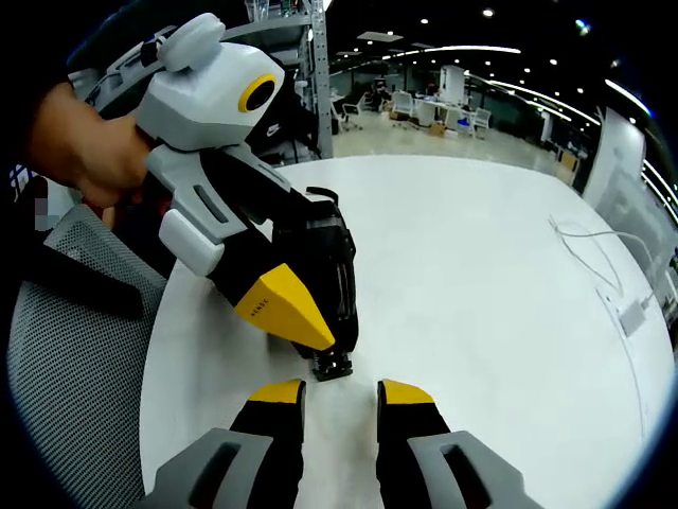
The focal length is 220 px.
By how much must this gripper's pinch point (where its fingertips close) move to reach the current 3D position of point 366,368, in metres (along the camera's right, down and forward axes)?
(0.013, 0.007, 0.020)

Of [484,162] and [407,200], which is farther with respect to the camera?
[484,162]

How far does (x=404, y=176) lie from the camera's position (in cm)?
35.6

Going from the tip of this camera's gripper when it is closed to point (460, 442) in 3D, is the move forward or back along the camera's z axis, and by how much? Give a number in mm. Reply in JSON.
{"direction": "back", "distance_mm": 79}

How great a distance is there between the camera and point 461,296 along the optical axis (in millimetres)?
182

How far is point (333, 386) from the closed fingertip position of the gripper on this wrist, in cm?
2.4

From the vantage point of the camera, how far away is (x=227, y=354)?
156 mm

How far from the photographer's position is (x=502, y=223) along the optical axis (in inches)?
10.40

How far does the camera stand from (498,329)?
15.6cm

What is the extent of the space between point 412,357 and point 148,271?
0.974 feet

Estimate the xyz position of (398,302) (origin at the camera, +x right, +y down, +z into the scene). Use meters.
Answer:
(0.047, 0.027, 0.181)

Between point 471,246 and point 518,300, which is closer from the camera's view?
point 518,300

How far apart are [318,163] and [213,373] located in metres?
0.408

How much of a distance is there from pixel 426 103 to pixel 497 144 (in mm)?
1630

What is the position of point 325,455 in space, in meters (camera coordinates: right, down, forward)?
(-0.010, 0.116, 0.105)

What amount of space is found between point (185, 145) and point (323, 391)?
0.168 m

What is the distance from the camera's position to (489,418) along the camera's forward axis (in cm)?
10.7

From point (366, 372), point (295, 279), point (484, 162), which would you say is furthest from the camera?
point (484, 162)

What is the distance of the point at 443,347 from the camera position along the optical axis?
5.94 inches

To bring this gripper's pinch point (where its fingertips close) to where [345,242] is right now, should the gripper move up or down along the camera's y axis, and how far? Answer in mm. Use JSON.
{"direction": "up", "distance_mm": 76}

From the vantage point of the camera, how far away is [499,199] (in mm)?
315

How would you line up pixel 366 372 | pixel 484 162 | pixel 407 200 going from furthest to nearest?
pixel 484 162, pixel 407 200, pixel 366 372

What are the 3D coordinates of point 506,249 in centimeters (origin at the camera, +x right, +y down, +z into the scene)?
(20.6, -2.5, 22.5)

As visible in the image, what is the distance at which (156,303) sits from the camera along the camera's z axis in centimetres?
19.5

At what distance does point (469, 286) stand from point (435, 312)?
0.051 metres

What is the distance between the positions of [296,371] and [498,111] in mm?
5910

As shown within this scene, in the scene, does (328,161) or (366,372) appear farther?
(328,161)
